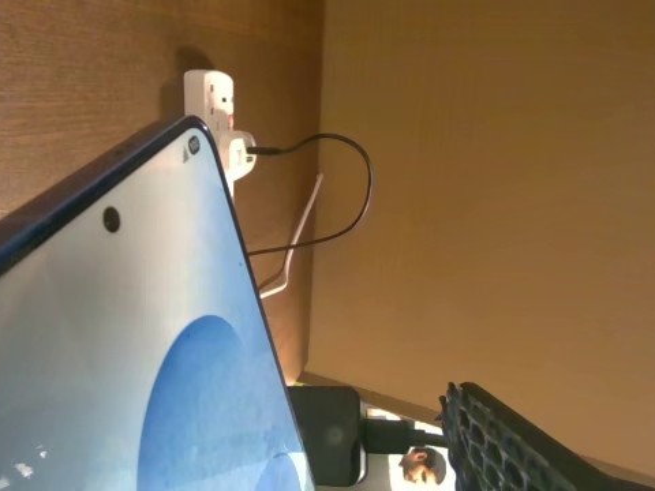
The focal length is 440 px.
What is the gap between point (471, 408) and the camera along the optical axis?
0.288ft

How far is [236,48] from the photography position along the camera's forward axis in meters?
0.514

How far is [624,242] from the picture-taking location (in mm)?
696

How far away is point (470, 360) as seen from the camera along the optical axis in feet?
2.756

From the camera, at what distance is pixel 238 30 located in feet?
1.679

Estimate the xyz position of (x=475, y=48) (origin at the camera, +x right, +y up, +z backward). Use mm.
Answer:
(230, 306, -691)

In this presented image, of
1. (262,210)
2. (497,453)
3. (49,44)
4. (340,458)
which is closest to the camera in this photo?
(497,453)

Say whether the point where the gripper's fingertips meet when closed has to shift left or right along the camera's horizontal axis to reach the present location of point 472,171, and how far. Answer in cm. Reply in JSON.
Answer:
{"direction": "right", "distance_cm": 24.4}

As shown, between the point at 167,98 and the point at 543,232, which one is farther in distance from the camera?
the point at 543,232

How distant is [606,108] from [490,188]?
0.195 metres

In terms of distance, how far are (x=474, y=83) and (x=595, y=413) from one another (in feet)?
2.018

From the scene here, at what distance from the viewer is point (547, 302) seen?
76.0 cm

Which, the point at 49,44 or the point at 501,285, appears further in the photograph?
the point at 501,285

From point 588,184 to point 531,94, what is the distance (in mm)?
165

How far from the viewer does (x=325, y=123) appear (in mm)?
807

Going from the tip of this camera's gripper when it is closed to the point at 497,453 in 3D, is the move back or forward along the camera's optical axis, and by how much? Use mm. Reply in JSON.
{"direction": "back", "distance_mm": 19}

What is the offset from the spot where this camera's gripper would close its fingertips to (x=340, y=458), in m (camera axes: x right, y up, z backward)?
(0.009, -0.061, -0.101)

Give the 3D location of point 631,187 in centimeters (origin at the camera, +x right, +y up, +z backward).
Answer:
(45.6, 8.7, -67.2)

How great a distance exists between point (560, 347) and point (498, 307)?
12.3 cm

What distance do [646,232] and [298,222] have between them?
1.804 ft

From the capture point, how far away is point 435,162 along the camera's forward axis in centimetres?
75.8

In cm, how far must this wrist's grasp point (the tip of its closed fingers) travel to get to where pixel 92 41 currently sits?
34.4

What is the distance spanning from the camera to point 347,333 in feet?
3.006

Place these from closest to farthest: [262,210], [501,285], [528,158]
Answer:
[262,210]
[528,158]
[501,285]

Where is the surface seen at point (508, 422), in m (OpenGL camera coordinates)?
(0.033, -0.032, -0.080)

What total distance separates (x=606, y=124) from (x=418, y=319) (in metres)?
0.443

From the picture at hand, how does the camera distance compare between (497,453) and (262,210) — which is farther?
(262,210)
